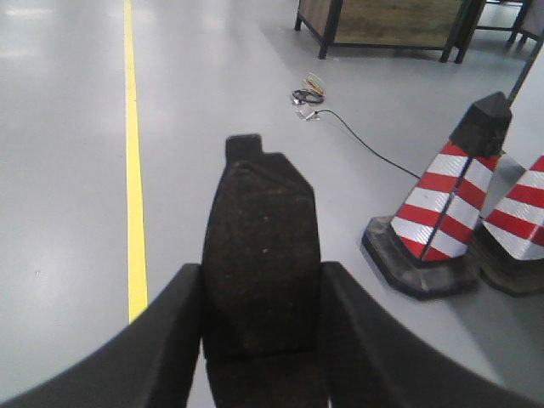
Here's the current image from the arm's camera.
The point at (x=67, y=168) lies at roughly 1.75 m from the camera.
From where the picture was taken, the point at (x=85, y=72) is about 2.47 m away.
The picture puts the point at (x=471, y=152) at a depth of 1.25 m.
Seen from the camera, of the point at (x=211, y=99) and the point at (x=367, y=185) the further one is the point at (x=211, y=99).
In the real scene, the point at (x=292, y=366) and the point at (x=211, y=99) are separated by 2.37 m, point to point.
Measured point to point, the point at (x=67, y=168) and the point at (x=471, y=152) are 1.51 m apart.
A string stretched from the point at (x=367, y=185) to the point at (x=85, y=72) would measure 1.75 m.
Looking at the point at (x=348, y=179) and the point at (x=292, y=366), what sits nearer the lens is the point at (x=292, y=366).
